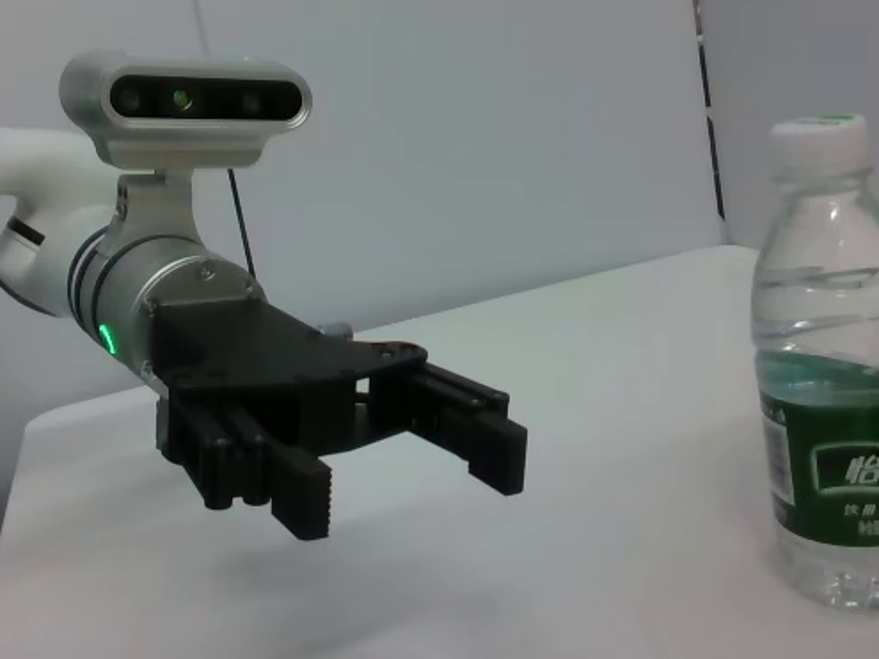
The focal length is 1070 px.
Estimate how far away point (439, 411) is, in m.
0.363
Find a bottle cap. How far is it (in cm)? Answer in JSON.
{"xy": [826, 144], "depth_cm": 36.5}
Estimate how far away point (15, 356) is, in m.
0.826
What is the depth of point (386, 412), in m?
0.372
